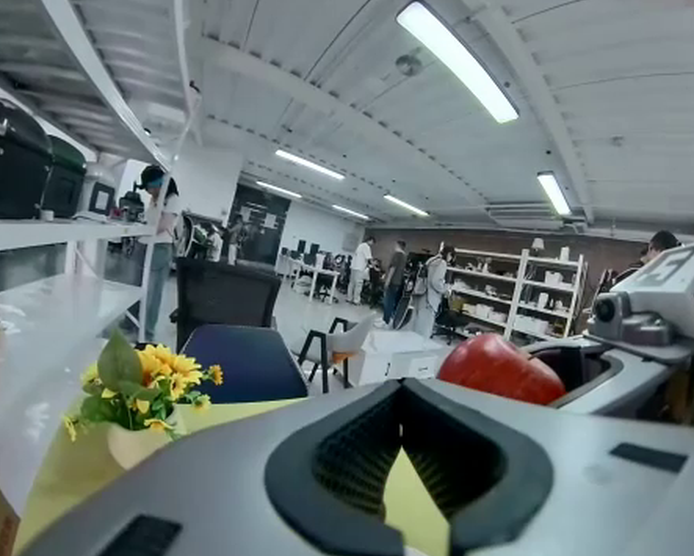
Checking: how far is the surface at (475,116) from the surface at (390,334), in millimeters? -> 2544 mm
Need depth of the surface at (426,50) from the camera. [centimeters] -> 138 cm
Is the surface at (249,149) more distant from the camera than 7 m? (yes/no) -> no
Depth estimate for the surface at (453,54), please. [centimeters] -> 102 cm
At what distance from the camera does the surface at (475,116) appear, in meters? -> 1.95 m
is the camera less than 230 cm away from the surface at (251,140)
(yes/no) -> no
